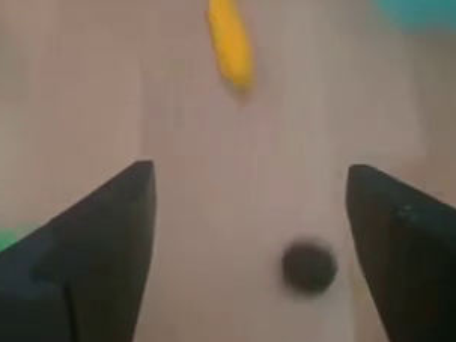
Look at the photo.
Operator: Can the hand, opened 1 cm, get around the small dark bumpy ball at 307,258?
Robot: no
